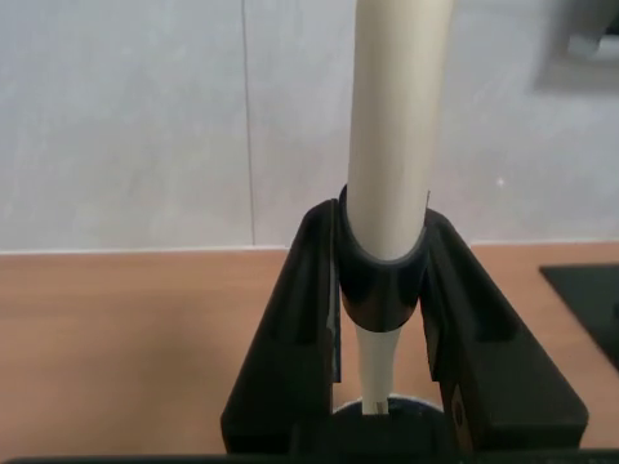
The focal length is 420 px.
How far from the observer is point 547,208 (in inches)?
29.50

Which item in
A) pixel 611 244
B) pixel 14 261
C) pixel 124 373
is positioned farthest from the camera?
pixel 611 244

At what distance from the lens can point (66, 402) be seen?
1.527ft

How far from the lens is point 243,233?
0.713 m

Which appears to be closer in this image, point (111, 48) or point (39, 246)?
point (111, 48)

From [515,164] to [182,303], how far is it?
570 mm

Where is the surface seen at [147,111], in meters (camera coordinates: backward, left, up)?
(-0.577, 0.214, 0.160)

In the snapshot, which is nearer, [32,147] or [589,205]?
[32,147]

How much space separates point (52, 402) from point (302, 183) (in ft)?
1.379

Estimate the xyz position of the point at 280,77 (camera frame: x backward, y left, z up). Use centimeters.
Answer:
(-56.7, 3.8, 20.5)

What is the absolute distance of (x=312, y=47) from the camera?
0.548 m

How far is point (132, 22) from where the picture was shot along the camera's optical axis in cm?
51.3

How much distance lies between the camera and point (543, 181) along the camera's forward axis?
0.711 meters

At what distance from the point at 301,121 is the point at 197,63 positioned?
15.3 centimetres

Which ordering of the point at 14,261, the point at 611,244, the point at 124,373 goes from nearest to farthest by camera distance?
the point at 124,373
the point at 14,261
the point at 611,244

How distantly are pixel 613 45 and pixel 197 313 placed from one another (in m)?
0.638

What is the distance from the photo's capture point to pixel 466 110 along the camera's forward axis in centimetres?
61.7

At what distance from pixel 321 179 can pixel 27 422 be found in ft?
1.532

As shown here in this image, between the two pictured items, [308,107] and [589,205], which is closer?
[308,107]

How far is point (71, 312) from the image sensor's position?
564 millimetres

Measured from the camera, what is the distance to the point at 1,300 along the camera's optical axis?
572 millimetres

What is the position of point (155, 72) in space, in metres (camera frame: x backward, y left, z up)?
(-0.549, 0.194, 0.201)

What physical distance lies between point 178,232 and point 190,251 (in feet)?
0.133
